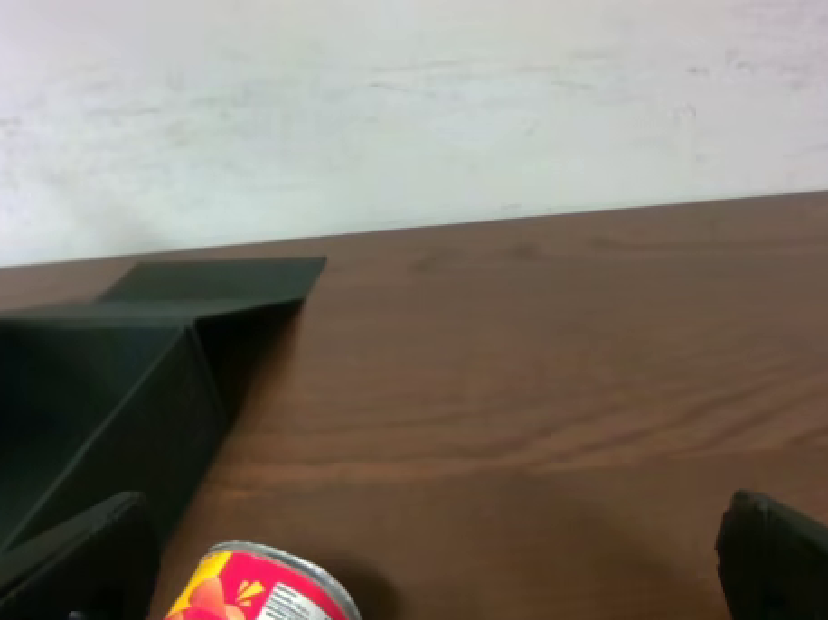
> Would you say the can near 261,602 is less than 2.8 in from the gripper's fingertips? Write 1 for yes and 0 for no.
0
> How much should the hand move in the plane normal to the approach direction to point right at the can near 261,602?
left: 2.2 in, down: 3.6 in
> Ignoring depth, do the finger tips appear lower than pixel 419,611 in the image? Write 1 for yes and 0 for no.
0
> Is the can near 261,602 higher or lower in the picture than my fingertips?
lower
